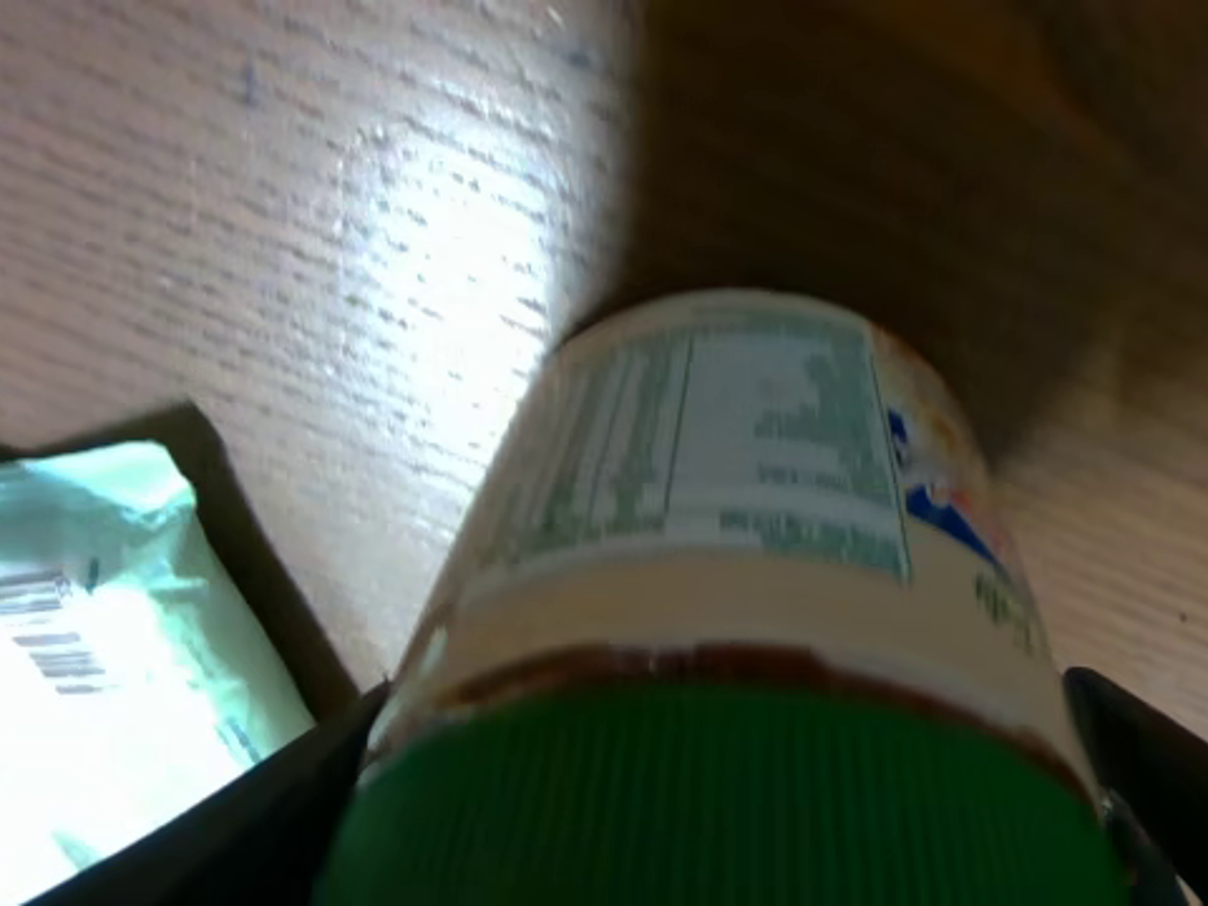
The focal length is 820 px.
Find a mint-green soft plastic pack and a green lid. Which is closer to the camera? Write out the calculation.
Mint-green soft plastic pack: at (111, 695), depth ≈ 13.2 cm
Green lid: at (615, 794), depth ≈ 5.2 cm
Comparison: 5.2 < 13.2
Answer: green lid
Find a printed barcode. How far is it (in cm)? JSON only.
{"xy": [28, 595], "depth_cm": 12.2}
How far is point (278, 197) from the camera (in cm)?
10.1
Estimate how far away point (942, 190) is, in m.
0.096
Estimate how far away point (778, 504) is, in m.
0.070
